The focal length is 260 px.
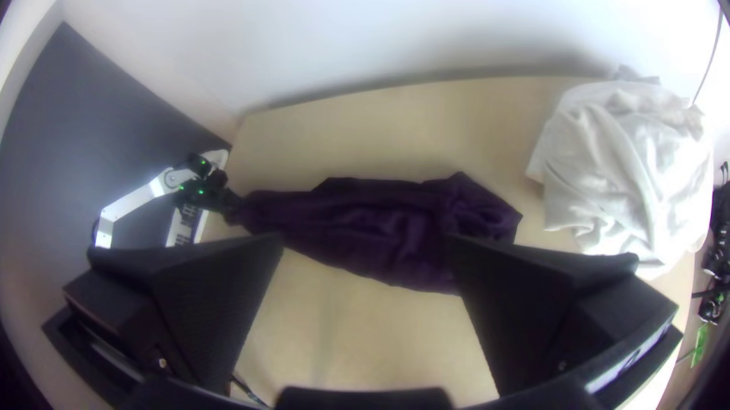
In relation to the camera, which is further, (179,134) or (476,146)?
(179,134)

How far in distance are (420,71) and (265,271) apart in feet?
2.19

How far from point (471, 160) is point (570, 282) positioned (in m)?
0.39

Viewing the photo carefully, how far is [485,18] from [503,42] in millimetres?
77

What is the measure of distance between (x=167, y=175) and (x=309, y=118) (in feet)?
1.27

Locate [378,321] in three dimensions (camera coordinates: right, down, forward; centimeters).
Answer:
(2.0, 23.1, 36.2)

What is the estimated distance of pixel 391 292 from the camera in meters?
0.37

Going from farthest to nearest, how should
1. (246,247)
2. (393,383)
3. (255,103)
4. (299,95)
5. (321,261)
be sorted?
(255,103)
(299,95)
(321,261)
(393,383)
(246,247)

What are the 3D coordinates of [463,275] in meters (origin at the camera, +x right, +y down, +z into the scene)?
(0.038, 0.039, 0.091)

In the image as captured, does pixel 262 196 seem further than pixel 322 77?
No

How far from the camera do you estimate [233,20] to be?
59.0 cm

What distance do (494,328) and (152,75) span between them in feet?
5.27

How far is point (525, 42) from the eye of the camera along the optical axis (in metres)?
0.45

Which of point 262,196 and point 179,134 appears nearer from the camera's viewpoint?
point 262,196

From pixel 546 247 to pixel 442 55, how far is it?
19.31 inches

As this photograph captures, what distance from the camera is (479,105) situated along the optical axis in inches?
17.13

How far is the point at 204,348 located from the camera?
1.95 inches

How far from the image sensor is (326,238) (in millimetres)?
459

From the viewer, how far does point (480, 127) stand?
41.8cm

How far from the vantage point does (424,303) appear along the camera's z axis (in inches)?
13.46

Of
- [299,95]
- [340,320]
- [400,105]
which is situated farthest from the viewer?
[299,95]

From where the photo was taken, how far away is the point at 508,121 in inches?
15.50

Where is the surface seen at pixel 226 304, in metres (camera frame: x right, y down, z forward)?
(-0.042, 0.039, 0.063)
